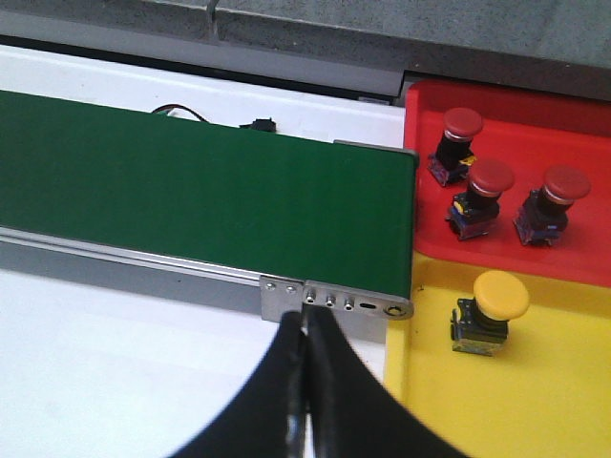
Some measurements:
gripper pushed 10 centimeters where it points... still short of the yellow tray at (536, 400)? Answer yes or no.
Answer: yes
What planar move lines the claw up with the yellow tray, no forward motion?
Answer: Adjust 17.5 centimeters right and 18.8 centimeters down.
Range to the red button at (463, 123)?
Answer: I'd say 44.4 centimeters.
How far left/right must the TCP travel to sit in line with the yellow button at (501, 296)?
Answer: Approximately 13.5 centimeters right.
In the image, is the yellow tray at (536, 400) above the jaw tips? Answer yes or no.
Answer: No.
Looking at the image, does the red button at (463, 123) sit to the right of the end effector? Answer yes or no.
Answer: yes
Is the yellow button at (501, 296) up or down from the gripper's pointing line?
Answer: Move down.
